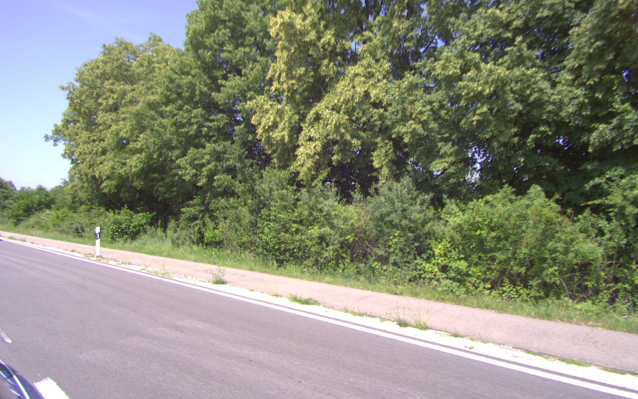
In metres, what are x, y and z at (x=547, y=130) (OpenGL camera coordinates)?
(5.30, 1.56, -8.61)

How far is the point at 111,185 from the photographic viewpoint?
24.7 meters

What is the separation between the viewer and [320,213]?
456 inches

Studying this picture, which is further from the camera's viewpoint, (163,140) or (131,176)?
(131,176)

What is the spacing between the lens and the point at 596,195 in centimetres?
870

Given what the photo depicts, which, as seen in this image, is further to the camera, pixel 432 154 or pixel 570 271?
pixel 432 154

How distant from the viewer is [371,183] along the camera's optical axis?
13398 mm

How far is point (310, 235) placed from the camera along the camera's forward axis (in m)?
11.7

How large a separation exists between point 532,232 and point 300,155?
799 centimetres

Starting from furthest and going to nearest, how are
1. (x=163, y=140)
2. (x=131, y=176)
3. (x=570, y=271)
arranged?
(x=131, y=176) > (x=163, y=140) > (x=570, y=271)

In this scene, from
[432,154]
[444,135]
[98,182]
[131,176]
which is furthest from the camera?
[98,182]

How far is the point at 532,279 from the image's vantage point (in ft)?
26.2

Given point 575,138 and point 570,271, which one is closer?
point 570,271

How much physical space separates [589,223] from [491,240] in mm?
1952

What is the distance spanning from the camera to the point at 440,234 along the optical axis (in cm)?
966

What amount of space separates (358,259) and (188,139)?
1321 cm

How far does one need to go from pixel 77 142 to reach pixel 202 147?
44.8ft

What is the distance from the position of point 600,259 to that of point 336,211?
19.7ft

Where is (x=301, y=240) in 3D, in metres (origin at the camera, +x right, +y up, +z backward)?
(-0.58, -1.29, -11.78)

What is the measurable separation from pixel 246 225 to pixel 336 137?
478 centimetres

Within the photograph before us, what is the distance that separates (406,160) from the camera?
13.2 metres

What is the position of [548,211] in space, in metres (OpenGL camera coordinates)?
(4.62, -0.23, -7.47)

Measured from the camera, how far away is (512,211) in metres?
8.01
